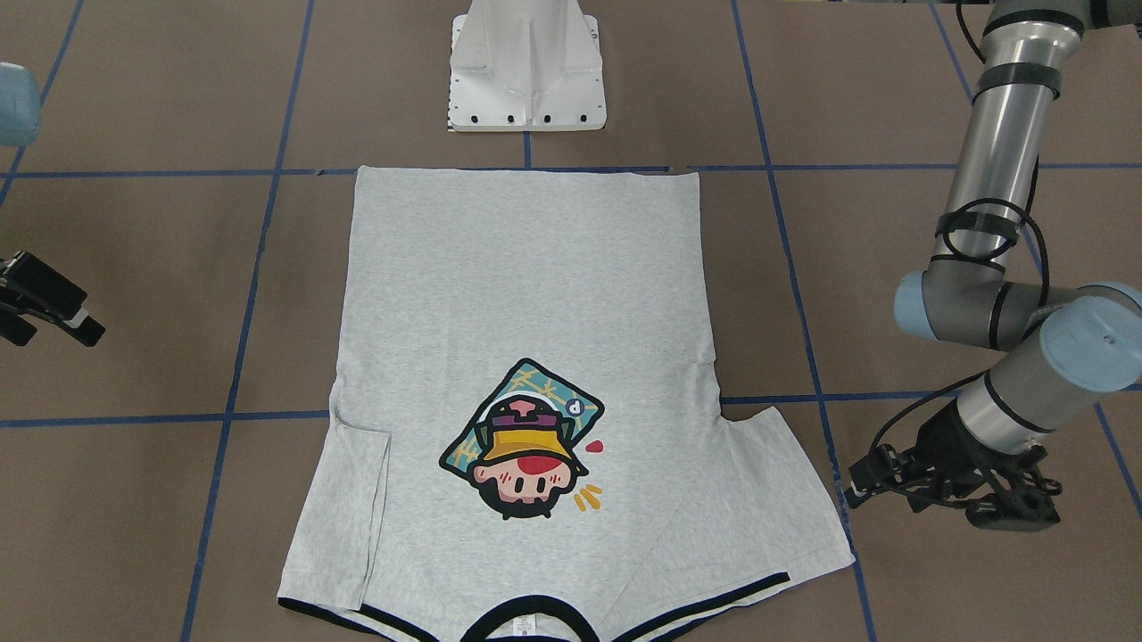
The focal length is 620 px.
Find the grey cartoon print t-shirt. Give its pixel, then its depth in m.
(528, 435), 0.811 m
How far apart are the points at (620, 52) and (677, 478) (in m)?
0.768
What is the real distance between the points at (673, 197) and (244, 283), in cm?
65.7
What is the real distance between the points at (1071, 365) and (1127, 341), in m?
0.040
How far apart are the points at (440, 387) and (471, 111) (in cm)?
47.8
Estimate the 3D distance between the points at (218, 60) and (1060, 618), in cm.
149.8
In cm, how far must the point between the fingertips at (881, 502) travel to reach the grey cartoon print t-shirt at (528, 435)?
43.8
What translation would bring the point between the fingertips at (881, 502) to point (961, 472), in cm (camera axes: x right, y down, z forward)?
2.1, -6.4, -11.8
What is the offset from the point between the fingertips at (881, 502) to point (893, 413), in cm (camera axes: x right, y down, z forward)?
7.4, -9.0, 11.4
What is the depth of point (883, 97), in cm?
110.9
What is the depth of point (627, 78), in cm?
109.0
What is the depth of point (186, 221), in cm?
92.8
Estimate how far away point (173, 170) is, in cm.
96.9
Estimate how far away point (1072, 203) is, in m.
1.020
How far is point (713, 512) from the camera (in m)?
0.782
